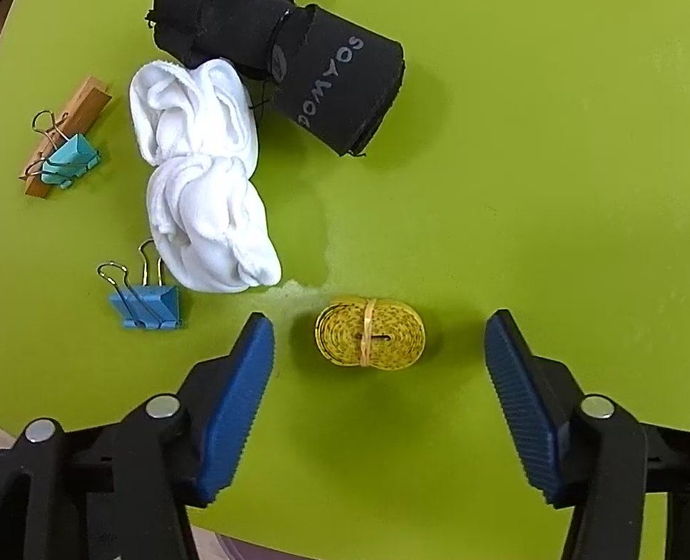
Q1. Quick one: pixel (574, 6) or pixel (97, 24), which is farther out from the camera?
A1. I'd go with pixel (97, 24).

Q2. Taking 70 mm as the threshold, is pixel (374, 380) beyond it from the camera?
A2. Yes.

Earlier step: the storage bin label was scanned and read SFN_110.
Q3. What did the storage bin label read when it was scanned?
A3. The storage bin label read SFN_110.

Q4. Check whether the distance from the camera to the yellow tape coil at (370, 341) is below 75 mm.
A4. No.

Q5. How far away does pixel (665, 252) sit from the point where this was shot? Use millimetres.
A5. It's roughly 112 mm from the lens.

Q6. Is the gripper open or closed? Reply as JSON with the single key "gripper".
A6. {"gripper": "open"}

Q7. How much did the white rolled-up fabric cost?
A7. Can't tell from the photo

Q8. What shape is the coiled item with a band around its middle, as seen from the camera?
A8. A flattened oval

